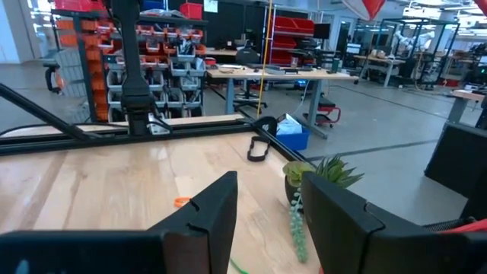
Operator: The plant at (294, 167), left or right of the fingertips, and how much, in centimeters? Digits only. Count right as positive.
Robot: 8.4
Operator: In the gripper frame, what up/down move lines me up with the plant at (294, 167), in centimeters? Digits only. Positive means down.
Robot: 16.1
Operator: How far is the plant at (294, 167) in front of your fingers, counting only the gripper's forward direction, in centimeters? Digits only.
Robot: 32.4
